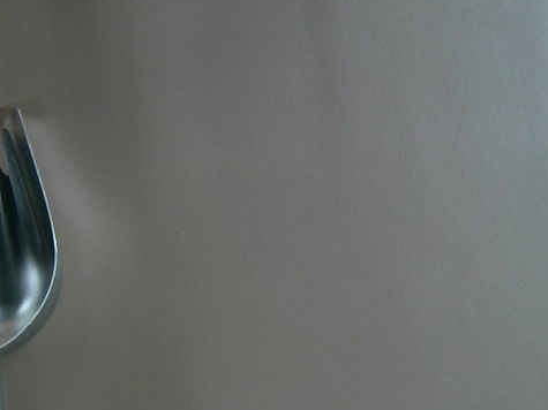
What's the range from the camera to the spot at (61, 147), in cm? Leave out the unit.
31.4
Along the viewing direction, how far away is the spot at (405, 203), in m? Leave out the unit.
0.311
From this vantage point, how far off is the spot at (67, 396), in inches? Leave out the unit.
11.7
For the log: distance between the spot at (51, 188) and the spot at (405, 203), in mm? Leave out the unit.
207
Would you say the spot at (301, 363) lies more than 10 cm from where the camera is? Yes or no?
yes
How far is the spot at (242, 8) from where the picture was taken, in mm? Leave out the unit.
325
